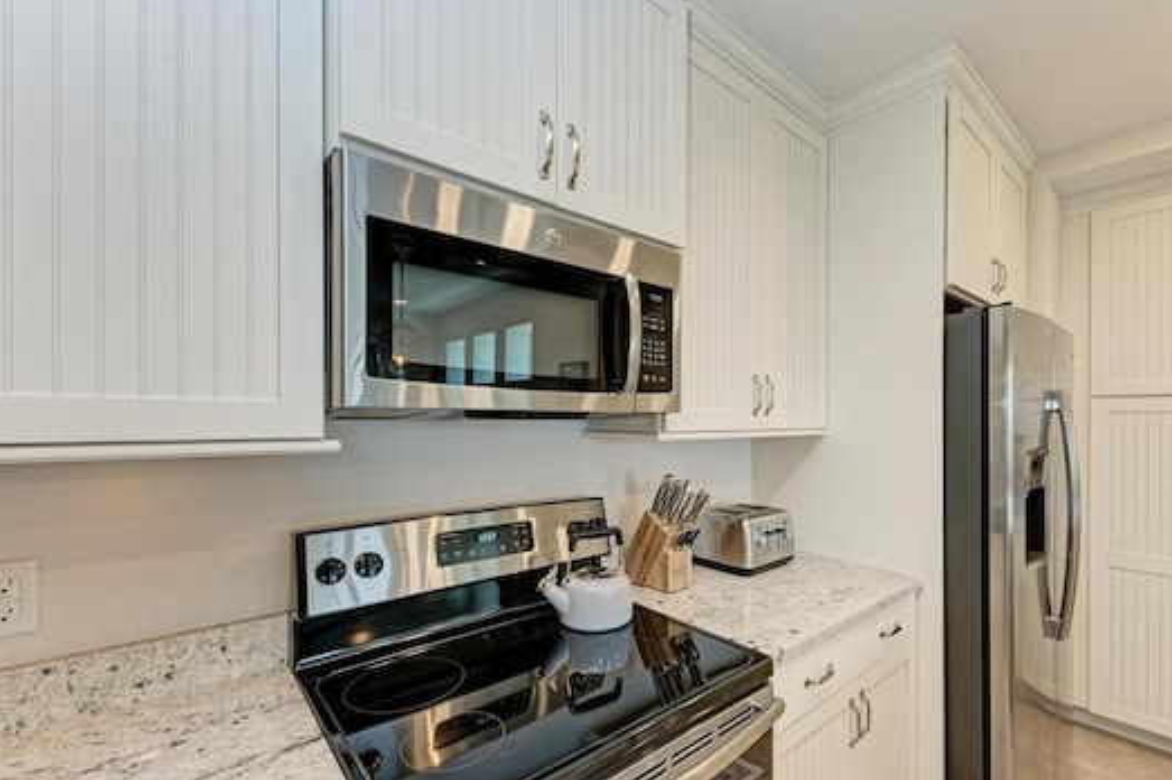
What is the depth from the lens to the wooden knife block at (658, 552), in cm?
163.7
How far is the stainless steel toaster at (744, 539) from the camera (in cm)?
180.6
